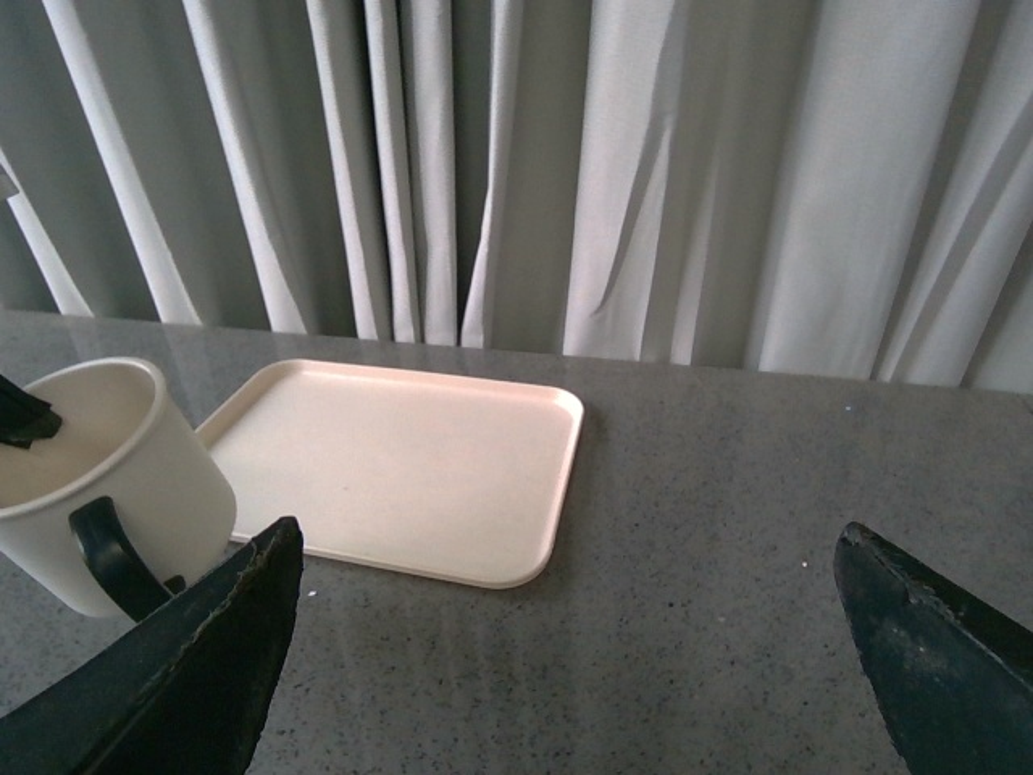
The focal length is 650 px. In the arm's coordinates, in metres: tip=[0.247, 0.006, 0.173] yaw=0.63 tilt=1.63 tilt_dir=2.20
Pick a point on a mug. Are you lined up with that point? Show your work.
Mug: at (117, 507)
Going straight down, the gripper lands: below the image
Gap right in the image: about -0.164 m
Gap up in the image: about 0.118 m
Image right, in the arm's axes = (cos(yaw), sin(yaw)) = (cos(0.63), sin(0.63)) = (0.808, 0.589)
Image up, in the arm's axes = (-sin(yaw), cos(yaw)) = (-0.589, 0.808)
Move = gap right * image right + gap up * image up = -0.164 * (0.808, 0.589) + 0.118 * (-0.589, 0.808) = (-0.202, -0.001) m
Goal = tip + move = (0.247, 0.006) + (-0.202, -0.001) = (0.045, 0.005) m
Distance to move = sqrt((-0.202)^2 + (-0.001)^2) = 0.202 m
Lined up (within 0.02 m)? 0.202 >= 0.02, so no
